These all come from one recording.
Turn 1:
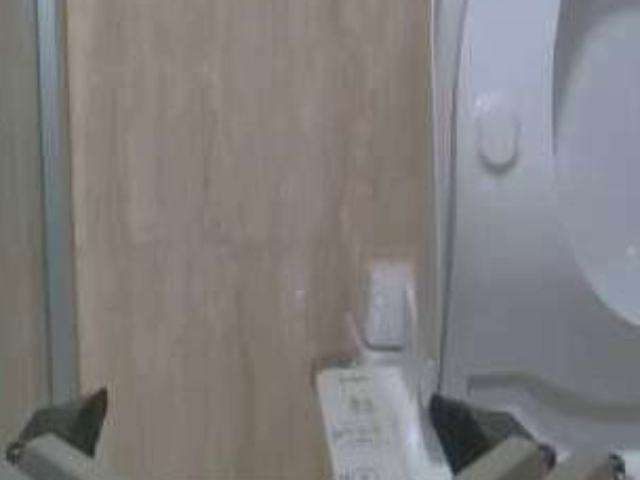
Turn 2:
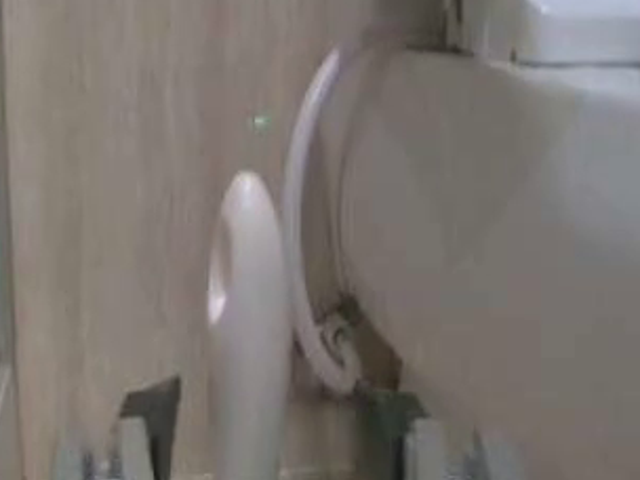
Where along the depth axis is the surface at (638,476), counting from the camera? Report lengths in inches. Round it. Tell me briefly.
Depth: 14 inches.
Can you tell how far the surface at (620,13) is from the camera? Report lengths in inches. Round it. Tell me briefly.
Roughly 17 inches from the viewpoint.
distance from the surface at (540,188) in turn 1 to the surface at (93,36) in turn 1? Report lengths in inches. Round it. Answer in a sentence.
My estimate is 23 inches.
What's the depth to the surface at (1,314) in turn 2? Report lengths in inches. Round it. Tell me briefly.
Somewhere near 27 inches.
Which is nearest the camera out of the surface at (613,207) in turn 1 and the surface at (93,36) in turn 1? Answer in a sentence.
The surface at (613,207) in turn 1 sits closer.
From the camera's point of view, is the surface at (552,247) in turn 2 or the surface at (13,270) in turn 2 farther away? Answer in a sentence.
The surface at (13,270) in turn 2, it's more distant.
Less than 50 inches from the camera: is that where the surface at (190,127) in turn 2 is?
yes
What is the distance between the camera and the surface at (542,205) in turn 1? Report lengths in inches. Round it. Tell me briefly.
Maybe 23 inches.
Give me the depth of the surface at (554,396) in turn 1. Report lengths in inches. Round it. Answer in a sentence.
It's about 24 inches away.
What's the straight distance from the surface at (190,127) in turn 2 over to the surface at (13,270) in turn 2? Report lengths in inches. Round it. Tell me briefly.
~9 inches
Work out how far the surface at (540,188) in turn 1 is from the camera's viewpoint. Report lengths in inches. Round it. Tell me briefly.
Approximately 23 inches.
